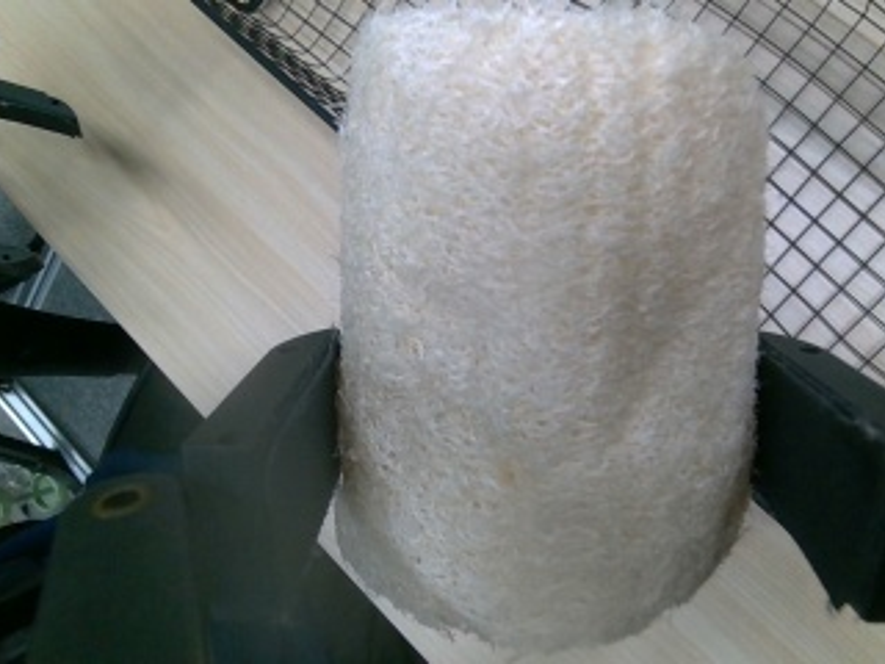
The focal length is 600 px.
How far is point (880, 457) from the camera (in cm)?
6.6
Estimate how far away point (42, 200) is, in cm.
39.5
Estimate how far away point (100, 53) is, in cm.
37.2
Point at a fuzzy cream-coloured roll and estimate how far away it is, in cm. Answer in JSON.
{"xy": [554, 139], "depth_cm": 6.3}
